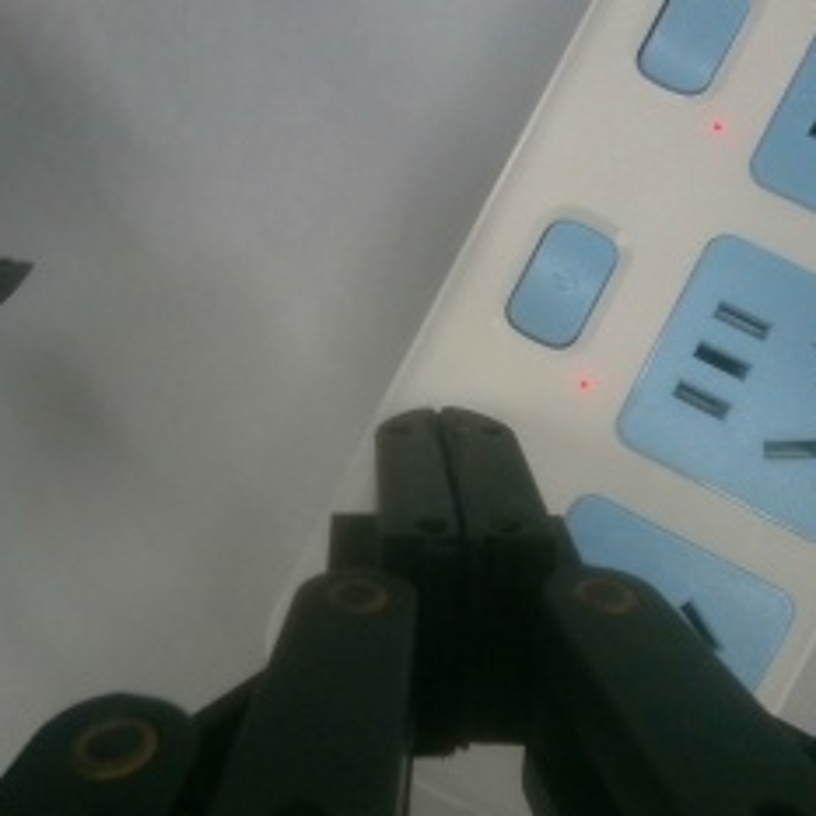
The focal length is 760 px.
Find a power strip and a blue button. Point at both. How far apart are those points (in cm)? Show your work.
Power strip: pixel (775, 187), depth: about 10.9 cm
Blue button: pixel (569, 271), depth: about 11.1 cm
Offset in the image plane: about 3.1 cm
Depth offset = 11.1 - 10.9 = 0.2 cm
Total distance = sqrt(offset in the image plane^2 + depth offset^2) = sqrt(3.1^2 + 0.2^2) = 3.1 cm
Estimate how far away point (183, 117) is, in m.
0.15
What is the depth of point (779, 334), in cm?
10.8
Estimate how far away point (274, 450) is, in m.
0.14
